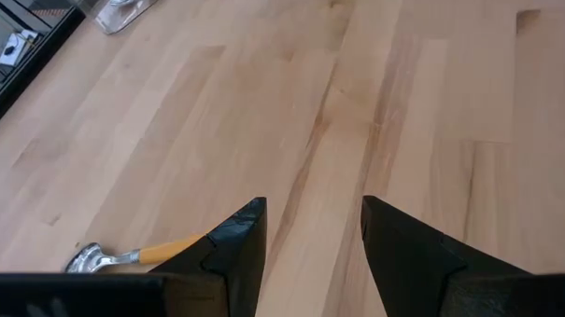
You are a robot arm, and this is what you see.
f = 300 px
Is the point at (440,102) or the point at (218,112) the nearer one?
=> the point at (440,102)
how far away is the point at (435,7) from the point at (457,36)
In cm, please.
=> about 4.5 centimetres
Depth ordering question: the point at (186,251) in front of the point at (190,161) relative to the camera?
=> yes
Taking depth into account, what's the distance between the point at (190,161) and the point at (440,102)? In cm, please.
=> about 21.7 centimetres
What's the depth of the point at (137,34) in this frame? In cm, please.
=> about 44.5 centimetres
Depth of the point at (457,36) from the viewer? In cm, please.
=> about 25.7 centimetres
